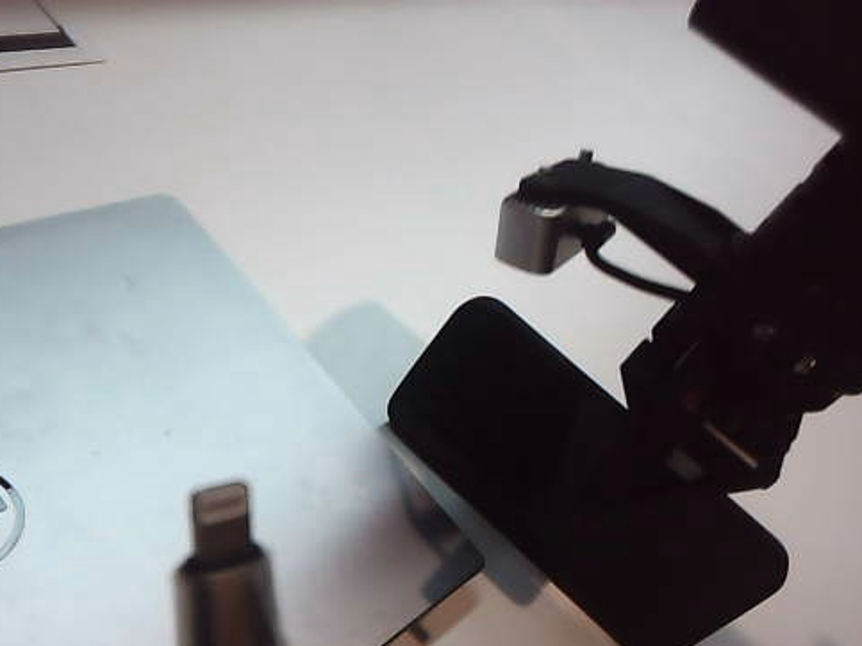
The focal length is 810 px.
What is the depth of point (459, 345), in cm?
35.0
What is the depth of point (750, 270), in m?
0.248
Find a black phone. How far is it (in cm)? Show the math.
Pixel: (663, 561)
Edges: (423, 354), (731, 620)
Apparent size = √((731 − 423)² + (620 − 354)²) = 407 px
Real size ≈ 16.3 cm
Distance from the camera = focal length × real size / apparent size = 810 × 16.3 / 407 = 32.4 cm
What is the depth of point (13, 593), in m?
0.251
